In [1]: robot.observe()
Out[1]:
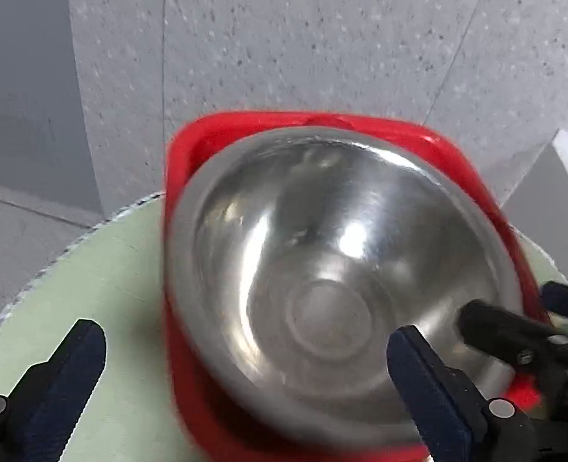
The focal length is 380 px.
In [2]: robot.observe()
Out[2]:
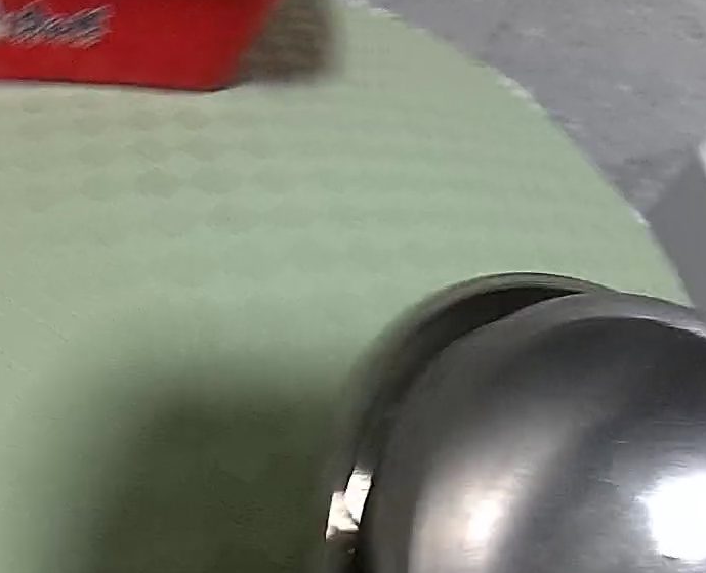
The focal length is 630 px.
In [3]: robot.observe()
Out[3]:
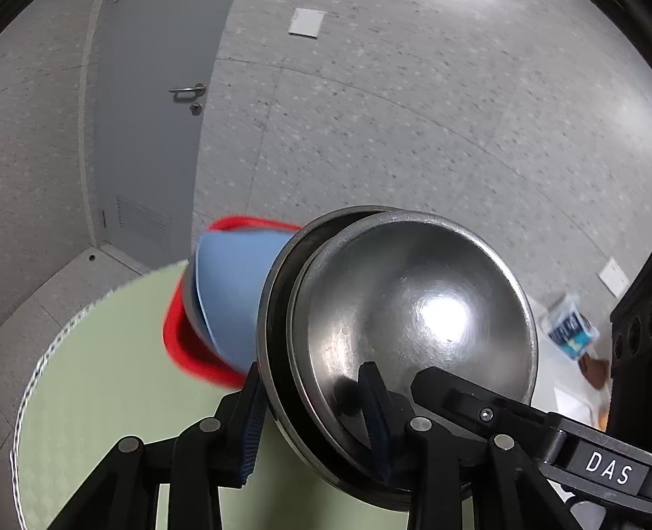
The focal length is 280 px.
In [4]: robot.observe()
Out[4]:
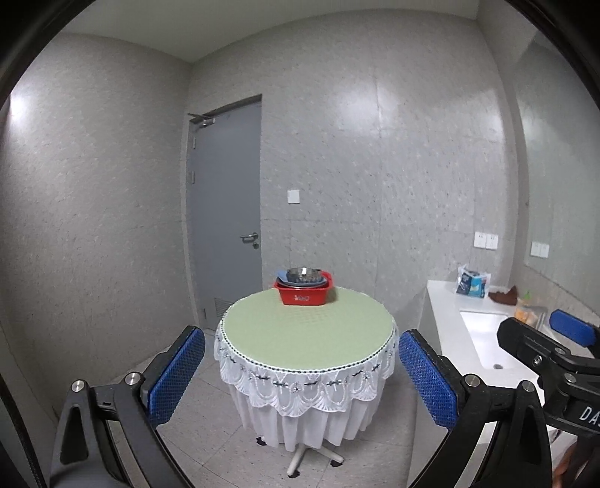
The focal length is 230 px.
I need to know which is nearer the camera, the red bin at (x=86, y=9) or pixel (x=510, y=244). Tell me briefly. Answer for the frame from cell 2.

The red bin at (x=86, y=9), by the look of it.

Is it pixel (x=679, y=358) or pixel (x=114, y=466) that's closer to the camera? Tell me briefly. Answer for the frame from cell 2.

Closer: pixel (x=679, y=358)

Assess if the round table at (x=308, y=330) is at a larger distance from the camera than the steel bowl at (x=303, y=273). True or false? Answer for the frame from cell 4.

False

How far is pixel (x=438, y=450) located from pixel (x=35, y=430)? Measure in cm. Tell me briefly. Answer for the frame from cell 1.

About 9.1 centimetres apart.

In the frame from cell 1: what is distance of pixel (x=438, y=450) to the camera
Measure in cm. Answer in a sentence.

It's 7.8 centimetres away.

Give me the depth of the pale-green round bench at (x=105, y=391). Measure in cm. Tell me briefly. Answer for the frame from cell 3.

22.5 centimetres.

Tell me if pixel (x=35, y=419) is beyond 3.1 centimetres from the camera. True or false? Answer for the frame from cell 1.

True

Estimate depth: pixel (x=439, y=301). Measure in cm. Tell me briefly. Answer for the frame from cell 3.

Close to 15.2 centimetres.

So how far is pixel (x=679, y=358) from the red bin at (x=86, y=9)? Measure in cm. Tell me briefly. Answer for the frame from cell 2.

About 26.7 centimetres.

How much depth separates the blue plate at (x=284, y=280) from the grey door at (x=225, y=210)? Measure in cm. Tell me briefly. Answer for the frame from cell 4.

Around 93.3 centimetres, I think.

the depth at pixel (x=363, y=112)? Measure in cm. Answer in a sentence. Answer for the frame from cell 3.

It's roughly 60.3 centimetres from the lens.

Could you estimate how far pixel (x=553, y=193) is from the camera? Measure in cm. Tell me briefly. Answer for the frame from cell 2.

36.9 centimetres.

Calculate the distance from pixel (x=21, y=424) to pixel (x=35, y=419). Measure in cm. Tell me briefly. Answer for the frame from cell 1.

Roughly 0.4 centimetres.

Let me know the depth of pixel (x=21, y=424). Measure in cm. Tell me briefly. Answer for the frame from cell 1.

Depth: 5.9 centimetres.

